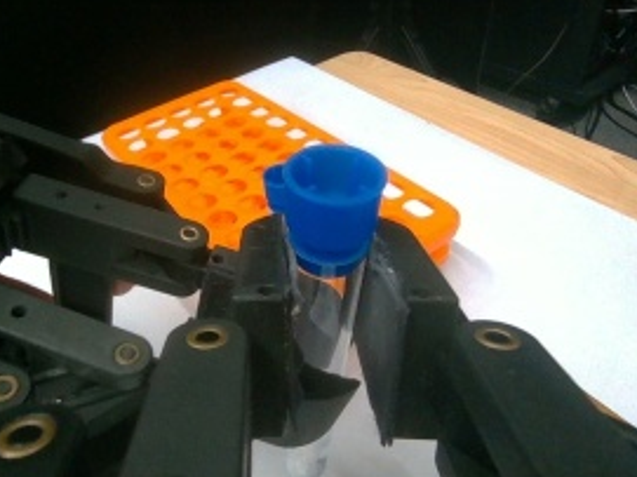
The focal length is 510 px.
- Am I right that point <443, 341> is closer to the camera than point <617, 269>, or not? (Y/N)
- Y
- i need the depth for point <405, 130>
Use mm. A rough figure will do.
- Around 442 millimetres
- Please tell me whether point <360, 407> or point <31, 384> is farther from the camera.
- Point <360, 407>
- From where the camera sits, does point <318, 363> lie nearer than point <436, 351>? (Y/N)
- N
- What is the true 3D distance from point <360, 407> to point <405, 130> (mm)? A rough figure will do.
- Around 261 millimetres
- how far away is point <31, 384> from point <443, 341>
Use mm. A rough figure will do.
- Around 72 millimetres
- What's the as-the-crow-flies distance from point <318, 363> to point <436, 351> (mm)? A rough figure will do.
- Around 28 millimetres
